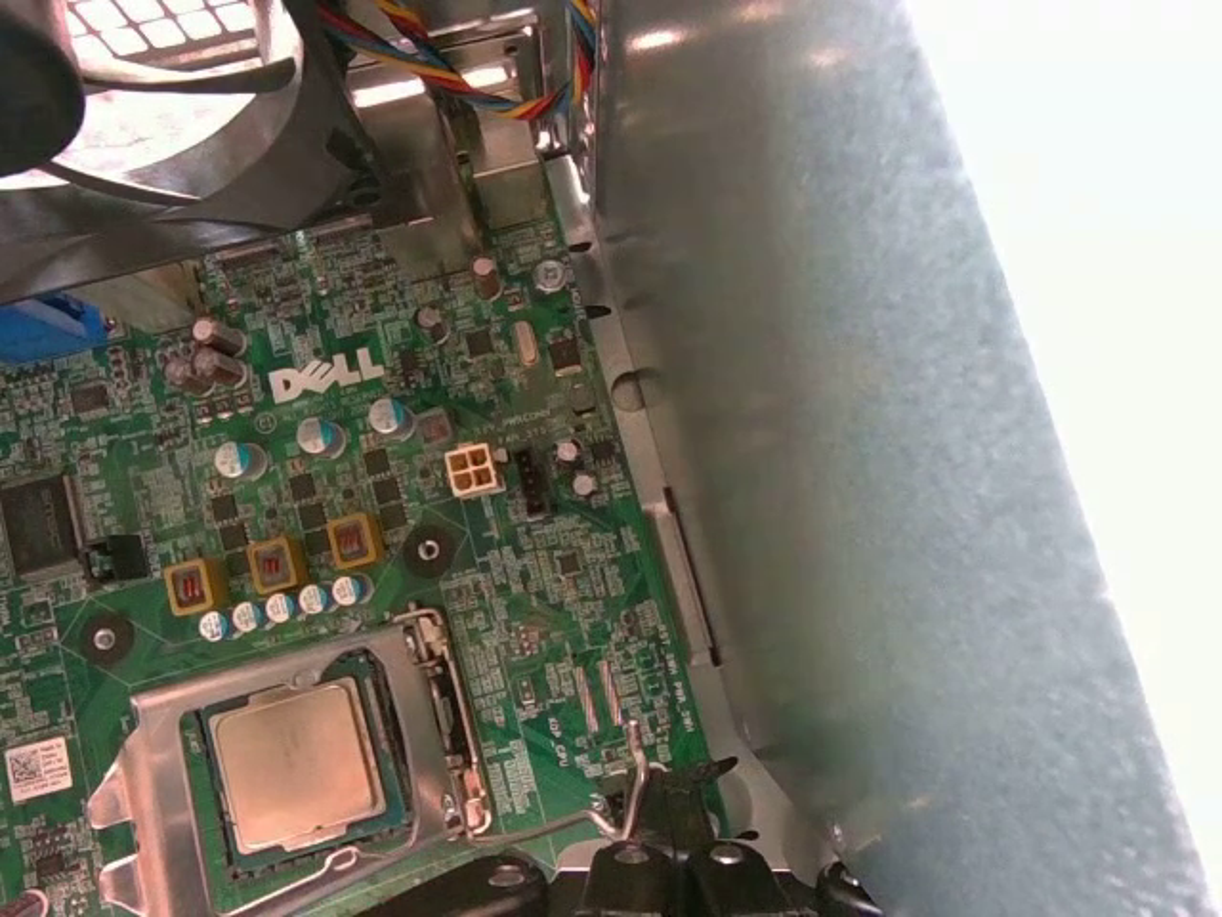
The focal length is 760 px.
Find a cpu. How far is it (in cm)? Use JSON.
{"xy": [293, 767], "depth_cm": 16.2}
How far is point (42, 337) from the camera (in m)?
0.165
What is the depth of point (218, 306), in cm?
17.7
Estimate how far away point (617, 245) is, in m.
0.166
